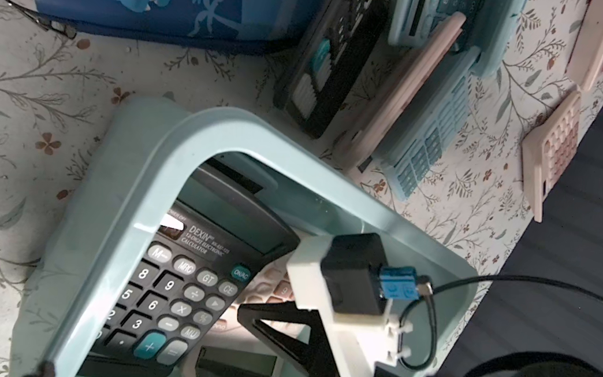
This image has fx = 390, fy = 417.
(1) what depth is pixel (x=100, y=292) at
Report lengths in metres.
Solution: 0.133 m
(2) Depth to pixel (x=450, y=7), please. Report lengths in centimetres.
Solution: 36.9 cm
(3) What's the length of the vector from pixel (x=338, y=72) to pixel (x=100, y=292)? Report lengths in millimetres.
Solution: 252 mm
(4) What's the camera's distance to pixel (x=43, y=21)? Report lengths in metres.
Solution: 0.194 m
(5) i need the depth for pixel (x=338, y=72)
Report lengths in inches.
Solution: 12.9 in
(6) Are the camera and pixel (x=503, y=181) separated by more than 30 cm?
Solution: yes
